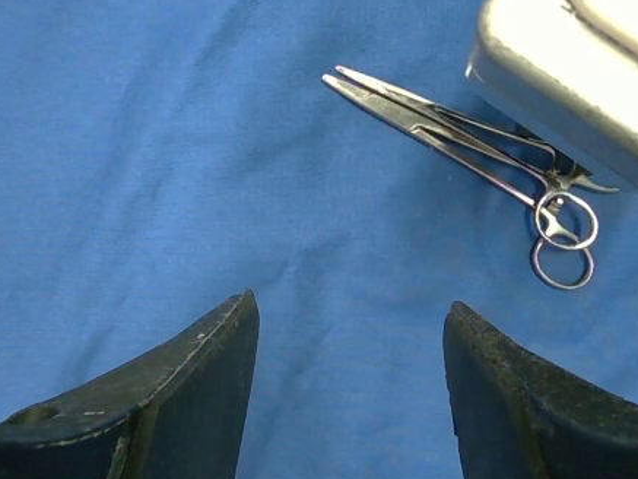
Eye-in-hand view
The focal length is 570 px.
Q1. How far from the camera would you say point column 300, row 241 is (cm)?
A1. 22.8 centimeters

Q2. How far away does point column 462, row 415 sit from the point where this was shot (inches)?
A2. 4.8 inches

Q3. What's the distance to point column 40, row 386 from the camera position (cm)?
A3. 21.7 centimeters

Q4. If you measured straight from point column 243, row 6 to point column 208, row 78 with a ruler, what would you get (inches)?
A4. 1.3 inches

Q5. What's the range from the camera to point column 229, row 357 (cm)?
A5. 12.2 centimeters

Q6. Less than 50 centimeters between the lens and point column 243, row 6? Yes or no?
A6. yes

